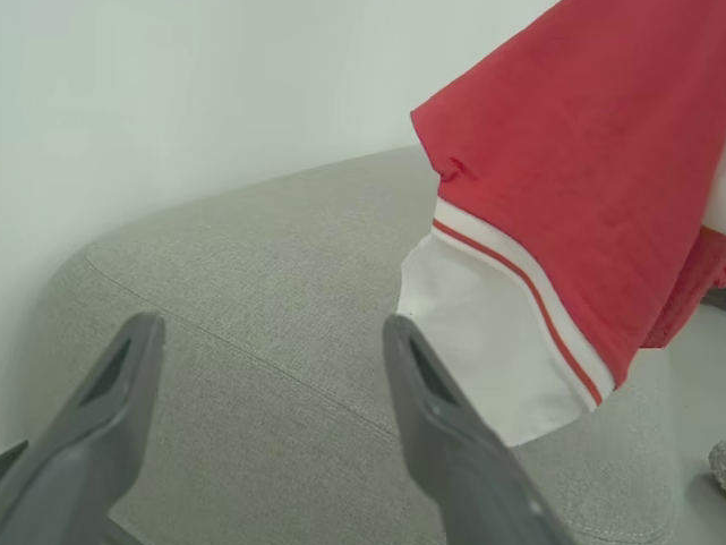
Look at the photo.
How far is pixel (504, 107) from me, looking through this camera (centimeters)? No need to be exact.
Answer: 28
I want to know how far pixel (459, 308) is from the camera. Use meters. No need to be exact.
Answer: 0.28
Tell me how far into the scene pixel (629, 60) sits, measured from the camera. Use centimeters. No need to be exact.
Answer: 25
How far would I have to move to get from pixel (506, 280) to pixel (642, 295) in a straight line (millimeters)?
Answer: 56
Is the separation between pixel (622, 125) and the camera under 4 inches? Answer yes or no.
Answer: no
